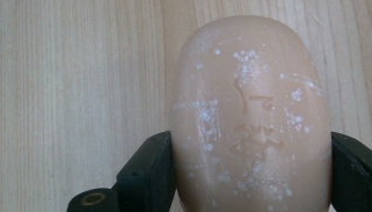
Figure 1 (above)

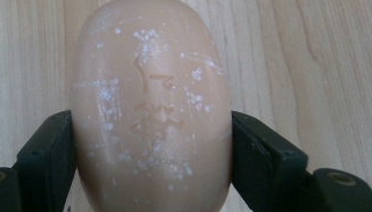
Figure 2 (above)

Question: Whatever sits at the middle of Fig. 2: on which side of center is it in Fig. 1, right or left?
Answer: right

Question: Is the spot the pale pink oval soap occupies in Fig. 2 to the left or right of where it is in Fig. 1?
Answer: left

